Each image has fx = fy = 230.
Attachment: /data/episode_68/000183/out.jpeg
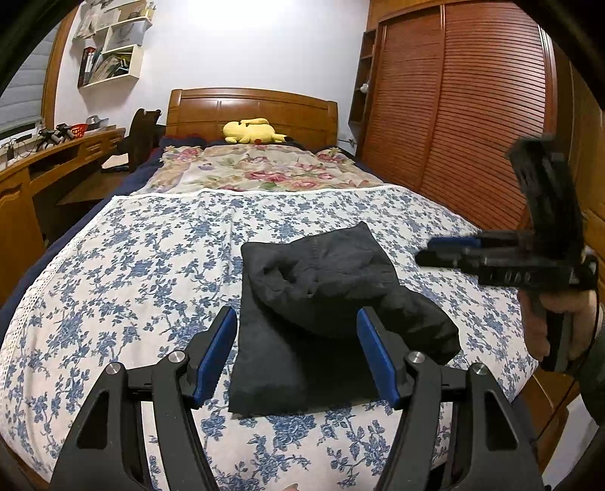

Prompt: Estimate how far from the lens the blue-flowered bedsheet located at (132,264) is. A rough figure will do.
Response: 371mm

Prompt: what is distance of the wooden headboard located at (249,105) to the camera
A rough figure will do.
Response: 1525mm

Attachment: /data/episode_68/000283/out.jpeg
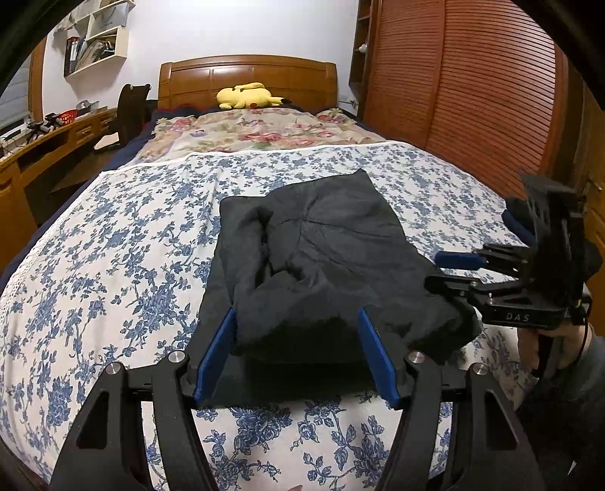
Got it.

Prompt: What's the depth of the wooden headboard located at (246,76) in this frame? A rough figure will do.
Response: 1328mm

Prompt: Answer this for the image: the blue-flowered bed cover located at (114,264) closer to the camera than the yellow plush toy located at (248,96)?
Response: yep

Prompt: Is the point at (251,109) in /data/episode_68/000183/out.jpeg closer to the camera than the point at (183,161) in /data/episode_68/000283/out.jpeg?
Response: nope

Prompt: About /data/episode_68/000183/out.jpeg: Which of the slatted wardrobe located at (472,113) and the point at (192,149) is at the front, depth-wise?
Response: the slatted wardrobe located at (472,113)

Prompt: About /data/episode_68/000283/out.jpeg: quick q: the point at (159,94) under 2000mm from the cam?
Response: yep

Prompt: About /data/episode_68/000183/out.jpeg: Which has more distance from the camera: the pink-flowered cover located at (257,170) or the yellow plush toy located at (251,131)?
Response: the yellow plush toy

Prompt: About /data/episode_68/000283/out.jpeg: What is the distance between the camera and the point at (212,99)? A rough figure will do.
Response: 1340mm

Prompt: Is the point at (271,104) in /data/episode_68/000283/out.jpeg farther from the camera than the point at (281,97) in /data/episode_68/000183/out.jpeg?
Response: nope

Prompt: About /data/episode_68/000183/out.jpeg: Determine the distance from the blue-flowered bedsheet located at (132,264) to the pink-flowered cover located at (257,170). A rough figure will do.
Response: 861mm

